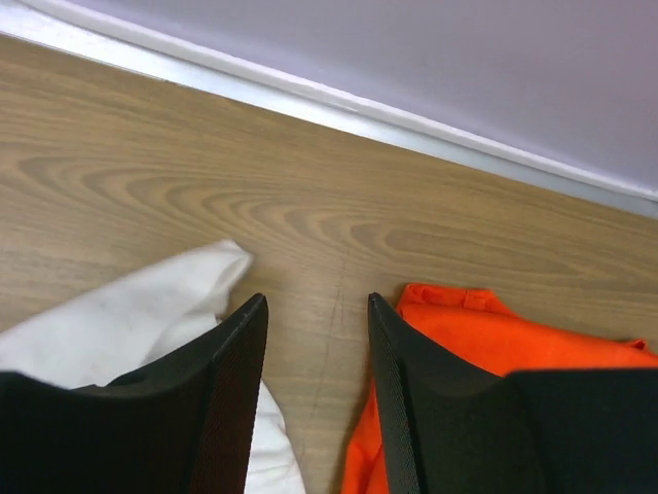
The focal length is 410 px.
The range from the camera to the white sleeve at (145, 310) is 20 centimetres.
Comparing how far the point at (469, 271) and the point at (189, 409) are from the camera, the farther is the point at (469, 271).
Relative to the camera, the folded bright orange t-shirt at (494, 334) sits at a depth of 24 centimetres.
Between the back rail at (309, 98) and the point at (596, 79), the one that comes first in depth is the point at (596, 79).
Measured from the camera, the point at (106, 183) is 21 centimetres away.
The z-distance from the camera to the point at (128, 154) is 22 centimetres.
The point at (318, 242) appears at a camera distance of 24 centimetres.
